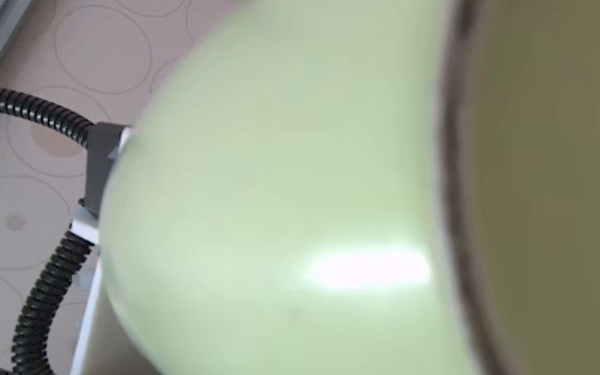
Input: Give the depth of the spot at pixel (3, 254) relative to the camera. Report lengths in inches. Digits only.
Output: 27.0
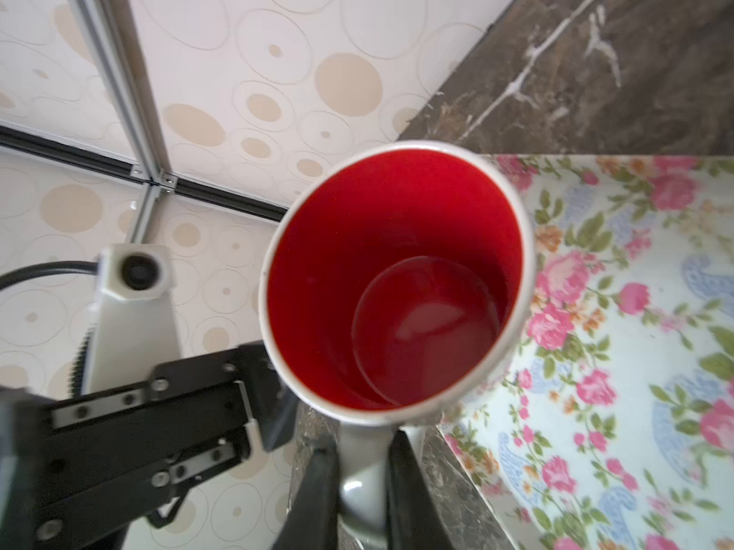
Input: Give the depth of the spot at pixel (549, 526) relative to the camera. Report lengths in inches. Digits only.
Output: 7.1
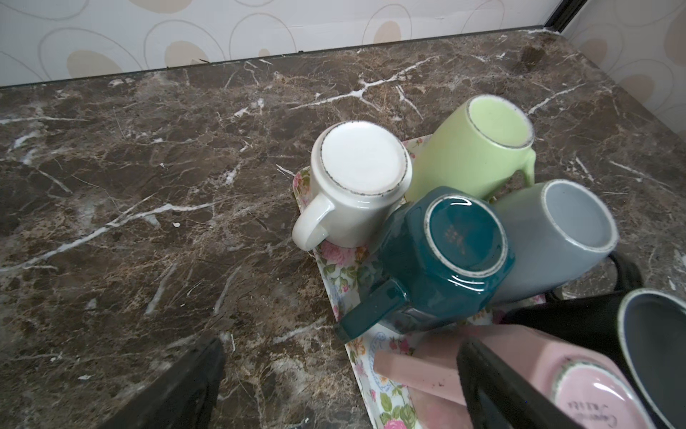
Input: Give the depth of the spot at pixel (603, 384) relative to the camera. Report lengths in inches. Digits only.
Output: 4.2
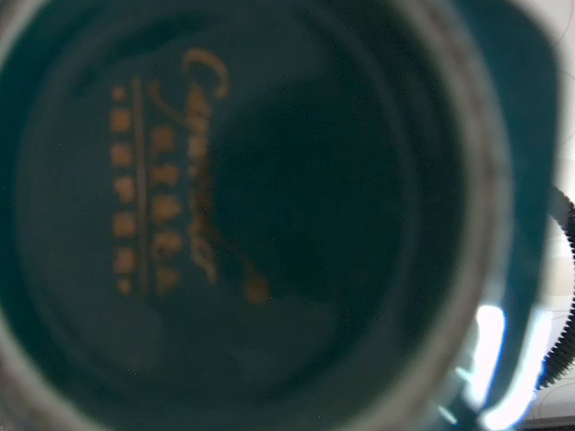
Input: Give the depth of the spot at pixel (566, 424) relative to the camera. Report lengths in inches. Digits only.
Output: 29.1
